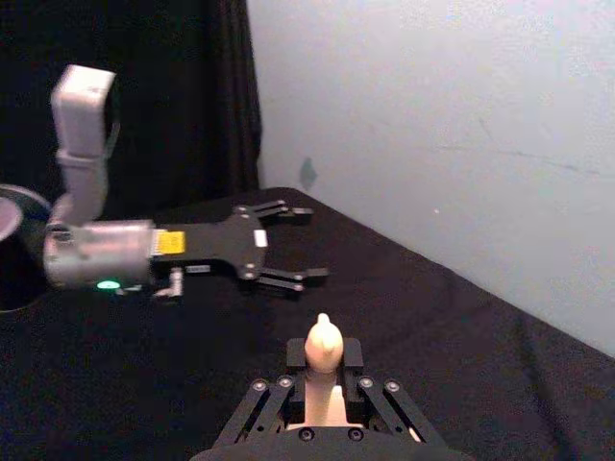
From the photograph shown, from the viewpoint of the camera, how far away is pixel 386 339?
41.1 cm

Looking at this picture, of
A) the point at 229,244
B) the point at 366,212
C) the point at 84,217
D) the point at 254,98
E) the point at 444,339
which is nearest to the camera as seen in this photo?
the point at 84,217

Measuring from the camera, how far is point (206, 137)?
0.922 m

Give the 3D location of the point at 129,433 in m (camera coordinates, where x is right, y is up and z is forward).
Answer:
(-0.145, -0.167, 0.308)

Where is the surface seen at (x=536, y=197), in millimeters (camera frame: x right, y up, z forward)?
(252, 36, 409)

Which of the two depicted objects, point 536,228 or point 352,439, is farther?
point 536,228

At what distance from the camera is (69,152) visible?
0.730ft

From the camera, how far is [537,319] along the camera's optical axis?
1.406 ft

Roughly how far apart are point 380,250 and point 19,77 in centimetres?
73.6

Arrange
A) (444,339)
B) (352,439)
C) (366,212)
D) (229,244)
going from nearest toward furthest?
(352,439), (229,244), (444,339), (366,212)

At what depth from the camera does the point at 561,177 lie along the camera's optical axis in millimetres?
384

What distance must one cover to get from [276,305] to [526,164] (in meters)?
0.328

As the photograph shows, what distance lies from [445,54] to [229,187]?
633 millimetres

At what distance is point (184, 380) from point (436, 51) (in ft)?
1.552

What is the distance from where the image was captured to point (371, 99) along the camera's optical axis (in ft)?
1.911

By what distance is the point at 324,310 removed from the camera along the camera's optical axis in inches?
18.08

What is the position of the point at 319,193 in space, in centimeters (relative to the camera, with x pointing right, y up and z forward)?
(2.9, 7.6, 77.8)

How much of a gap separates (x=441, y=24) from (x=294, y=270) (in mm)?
367

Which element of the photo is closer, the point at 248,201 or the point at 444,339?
the point at 444,339

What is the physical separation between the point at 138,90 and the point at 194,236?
2.063ft

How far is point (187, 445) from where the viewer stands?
0.300 meters

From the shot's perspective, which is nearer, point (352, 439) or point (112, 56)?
point (352, 439)

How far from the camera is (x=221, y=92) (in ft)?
2.864
